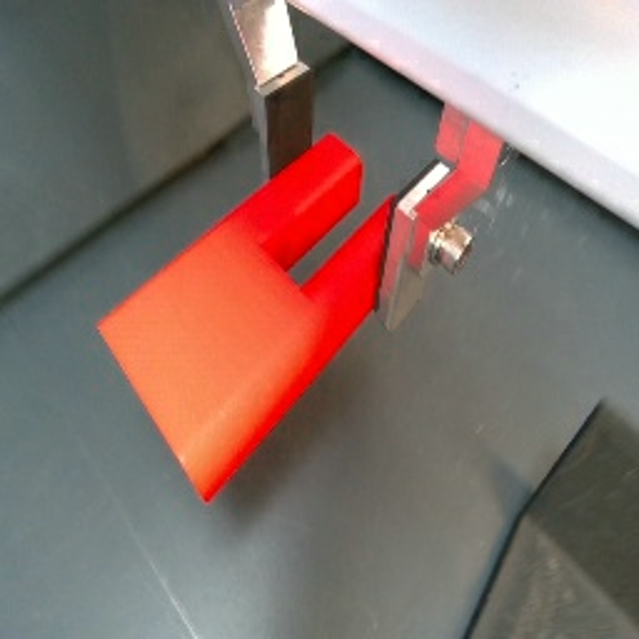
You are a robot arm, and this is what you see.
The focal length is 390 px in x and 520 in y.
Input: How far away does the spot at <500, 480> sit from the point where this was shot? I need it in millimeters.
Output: Approximately 154 millimeters
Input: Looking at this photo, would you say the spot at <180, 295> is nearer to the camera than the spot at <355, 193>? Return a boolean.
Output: True
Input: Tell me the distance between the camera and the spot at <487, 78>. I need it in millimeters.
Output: Approximately 68 millimeters
